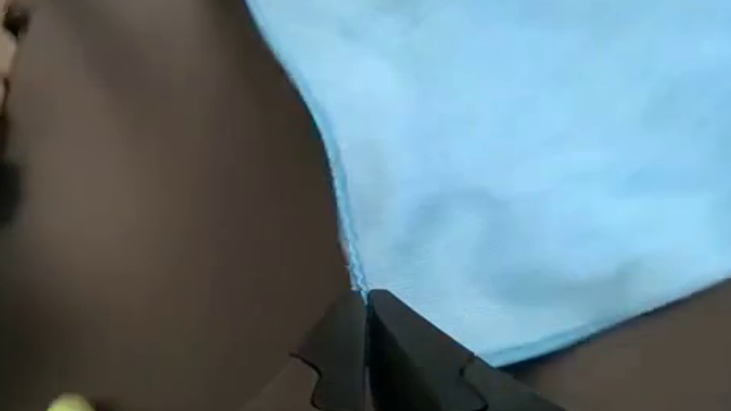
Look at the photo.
Operator: How far from the camera would you say pixel (295, 196) is? [meters] Return JSON.
Robot: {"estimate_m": 0.263}
Operator: If I'm looking through this camera, how far away is pixel (84, 266)? [meters] Return JSON.
Robot: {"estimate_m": 0.279}
Operator: What depth would a depth sensor at the camera report for pixel (545, 351)? [meters] Return JSON.
Robot: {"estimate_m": 0.202}
Operator: what depth is pixel (116, 231) at
[meters] Return JSON.
Robot: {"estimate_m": 0.283}
Operator: For pixel (277, 337) and pixel (83, 67), which is farther from the camera? Return JSON.
Robot: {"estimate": "pixel (83, 67)"}
